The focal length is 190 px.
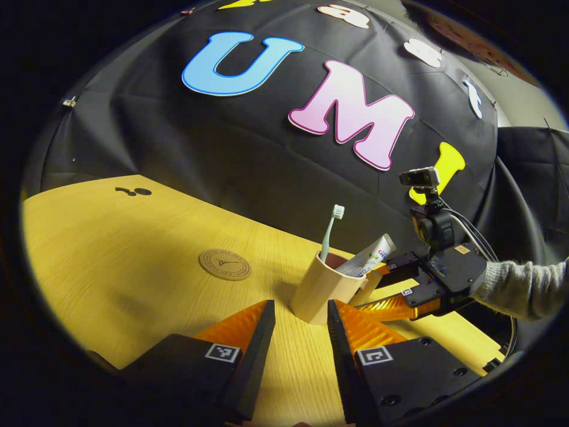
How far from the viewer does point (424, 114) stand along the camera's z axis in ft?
1.465

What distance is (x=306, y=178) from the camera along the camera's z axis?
0.535 m

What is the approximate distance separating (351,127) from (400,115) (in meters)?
0.201

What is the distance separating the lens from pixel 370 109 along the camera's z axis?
0.447 meters

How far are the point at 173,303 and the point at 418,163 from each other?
75.9 cm

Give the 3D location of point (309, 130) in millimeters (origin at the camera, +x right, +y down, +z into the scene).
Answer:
(63, -258, 471)

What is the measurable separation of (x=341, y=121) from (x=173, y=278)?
55.8cm

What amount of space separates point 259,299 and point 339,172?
0.446 meters

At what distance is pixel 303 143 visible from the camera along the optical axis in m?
0.489

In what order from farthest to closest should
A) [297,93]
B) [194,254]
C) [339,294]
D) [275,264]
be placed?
[297,93]
[275,264]
[194,254]
[339,294]

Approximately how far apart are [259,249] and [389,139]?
0.526m

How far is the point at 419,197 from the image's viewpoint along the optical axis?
56.8 centimetres

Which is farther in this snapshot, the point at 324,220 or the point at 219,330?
the point at 324,220

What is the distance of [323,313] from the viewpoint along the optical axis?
0.213 m

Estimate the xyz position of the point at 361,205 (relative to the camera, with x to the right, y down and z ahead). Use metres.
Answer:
(0.247, -0.031, 0.577)

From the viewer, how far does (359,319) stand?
0.335 feet

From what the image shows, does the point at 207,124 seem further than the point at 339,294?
Yes

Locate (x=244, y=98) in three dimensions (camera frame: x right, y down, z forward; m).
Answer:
(-0.118, -0.353, 0.419)

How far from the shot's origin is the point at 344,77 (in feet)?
1.313

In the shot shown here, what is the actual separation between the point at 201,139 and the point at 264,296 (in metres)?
0.481

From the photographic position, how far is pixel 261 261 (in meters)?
0.362

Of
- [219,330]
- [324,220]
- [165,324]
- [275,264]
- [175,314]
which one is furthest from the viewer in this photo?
[324,220]

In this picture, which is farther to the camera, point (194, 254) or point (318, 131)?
point (318, 131)
